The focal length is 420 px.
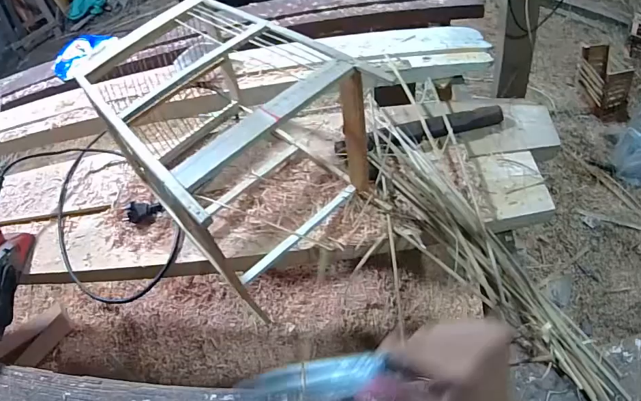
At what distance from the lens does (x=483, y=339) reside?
0.289 m

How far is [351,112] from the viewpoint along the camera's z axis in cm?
46.0

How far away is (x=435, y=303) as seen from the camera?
97.5cm

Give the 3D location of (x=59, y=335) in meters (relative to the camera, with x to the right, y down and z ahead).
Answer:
(-0.646, 0.352, 0.870)

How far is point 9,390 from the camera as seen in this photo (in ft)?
1.401

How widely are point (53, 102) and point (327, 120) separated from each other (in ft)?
2.200

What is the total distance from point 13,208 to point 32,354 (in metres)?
0.463

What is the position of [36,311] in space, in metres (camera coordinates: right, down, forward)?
(-0.763, 0.315, 0.926)

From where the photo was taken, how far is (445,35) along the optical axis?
79.2cm

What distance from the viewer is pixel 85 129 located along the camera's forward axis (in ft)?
2.666

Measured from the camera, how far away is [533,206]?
551 millimetres

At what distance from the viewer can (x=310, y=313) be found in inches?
36.81

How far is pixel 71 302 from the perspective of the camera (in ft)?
3.067

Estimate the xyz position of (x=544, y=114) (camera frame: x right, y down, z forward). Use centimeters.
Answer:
(39.8, -14.4, 64.8)
